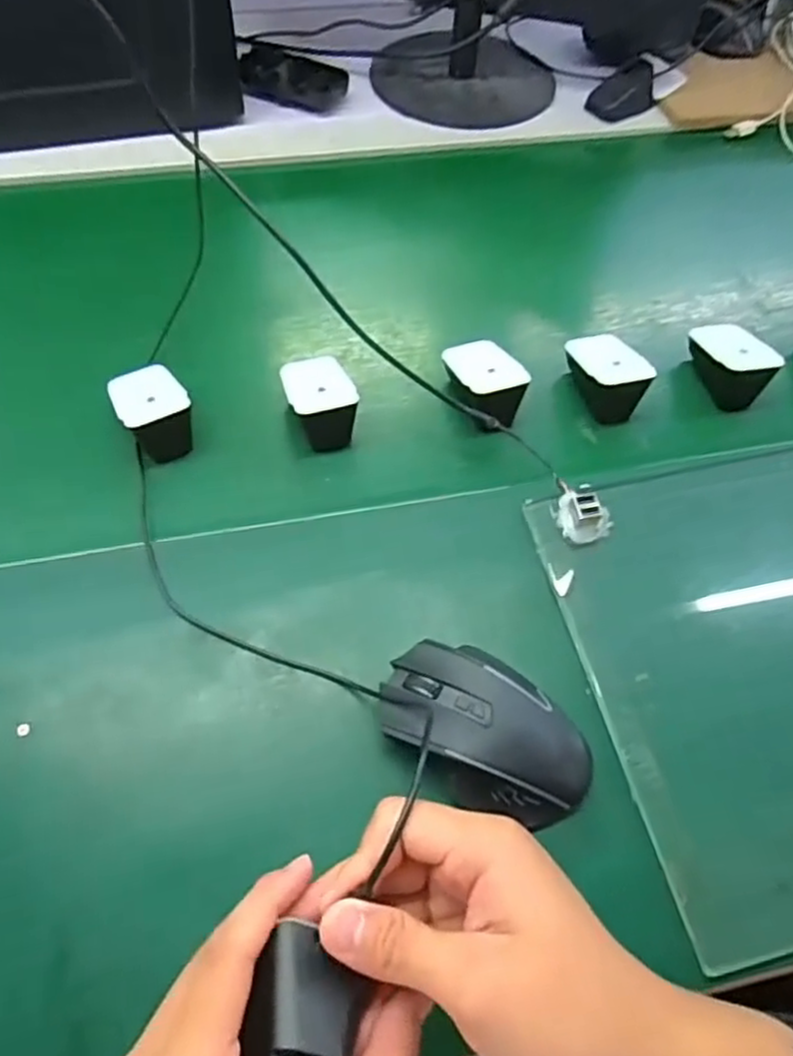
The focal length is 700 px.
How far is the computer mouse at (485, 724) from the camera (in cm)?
37.8
